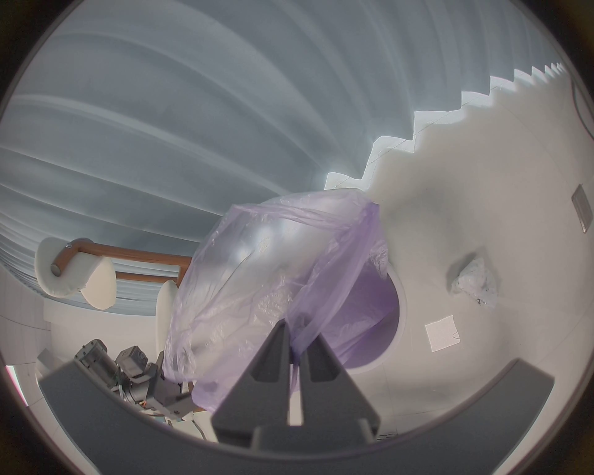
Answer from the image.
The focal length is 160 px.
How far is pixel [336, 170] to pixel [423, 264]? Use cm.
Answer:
About 40.7 cm.
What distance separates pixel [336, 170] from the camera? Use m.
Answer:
0.535 m or so.
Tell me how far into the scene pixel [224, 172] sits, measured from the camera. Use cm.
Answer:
Around 45.5 cm.
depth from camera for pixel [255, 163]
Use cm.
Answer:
About 37.5 cm.
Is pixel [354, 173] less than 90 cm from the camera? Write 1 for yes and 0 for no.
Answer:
1
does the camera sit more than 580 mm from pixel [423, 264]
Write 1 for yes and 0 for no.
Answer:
0
